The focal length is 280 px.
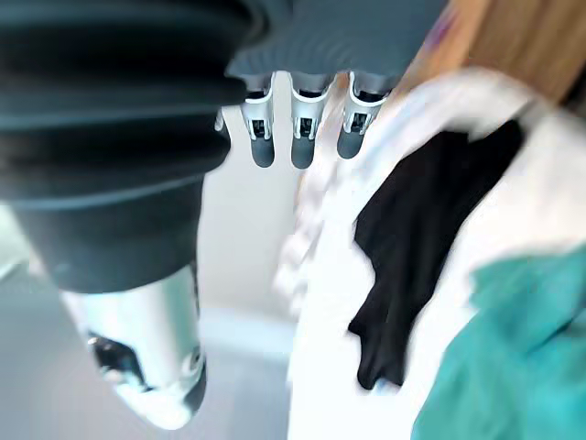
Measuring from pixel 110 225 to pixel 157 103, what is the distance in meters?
0.031

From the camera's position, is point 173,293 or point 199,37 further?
point 173,293

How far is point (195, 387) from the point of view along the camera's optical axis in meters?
0.136

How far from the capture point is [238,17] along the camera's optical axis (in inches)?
2.02

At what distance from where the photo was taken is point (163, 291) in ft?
0.309

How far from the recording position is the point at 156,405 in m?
0.128

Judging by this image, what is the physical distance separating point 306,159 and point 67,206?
0.478 ft

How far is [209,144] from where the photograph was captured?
0.065 metres

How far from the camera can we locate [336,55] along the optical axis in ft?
0.228

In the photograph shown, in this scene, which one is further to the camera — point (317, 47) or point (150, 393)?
point (150, 393)

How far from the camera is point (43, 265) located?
7.6 centimetres

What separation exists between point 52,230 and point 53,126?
0.084 feet

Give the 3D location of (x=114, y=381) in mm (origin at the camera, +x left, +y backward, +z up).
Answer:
(72, -116, -63)

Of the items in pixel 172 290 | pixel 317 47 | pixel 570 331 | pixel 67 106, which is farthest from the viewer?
pixel 570 331

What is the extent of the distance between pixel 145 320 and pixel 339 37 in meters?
0.108

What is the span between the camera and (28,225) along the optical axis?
0.201 ft

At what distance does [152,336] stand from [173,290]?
23mm

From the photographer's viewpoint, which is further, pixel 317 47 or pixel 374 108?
pixel 374 108

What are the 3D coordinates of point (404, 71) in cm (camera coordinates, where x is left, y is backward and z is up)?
(-3.3, -7.7, 4.5)

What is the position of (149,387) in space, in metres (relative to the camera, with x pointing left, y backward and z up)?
(0.059, -0.120, -0.068)

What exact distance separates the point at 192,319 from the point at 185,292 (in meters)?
0.019

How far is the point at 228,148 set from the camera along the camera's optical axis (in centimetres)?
7.0

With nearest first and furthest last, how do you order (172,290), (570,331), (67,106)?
(67,106) < (172,290) < (570,331)
